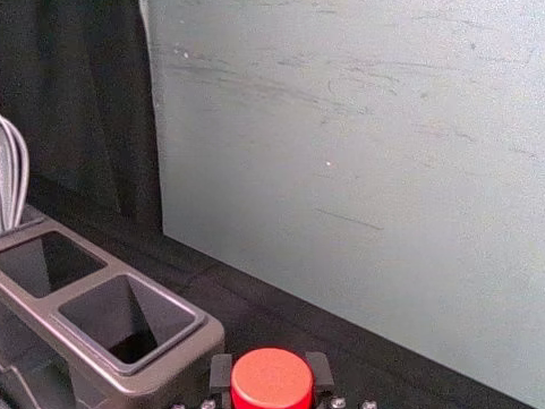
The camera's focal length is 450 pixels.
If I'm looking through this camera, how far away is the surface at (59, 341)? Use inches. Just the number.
7.9
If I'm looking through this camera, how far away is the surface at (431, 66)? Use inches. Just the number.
24.9
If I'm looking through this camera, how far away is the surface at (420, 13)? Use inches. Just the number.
24.2
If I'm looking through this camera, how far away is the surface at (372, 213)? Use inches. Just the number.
30.0
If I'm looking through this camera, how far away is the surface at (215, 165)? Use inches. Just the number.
36.2
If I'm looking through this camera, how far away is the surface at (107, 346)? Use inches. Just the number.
9.9
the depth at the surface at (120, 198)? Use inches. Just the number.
39.2
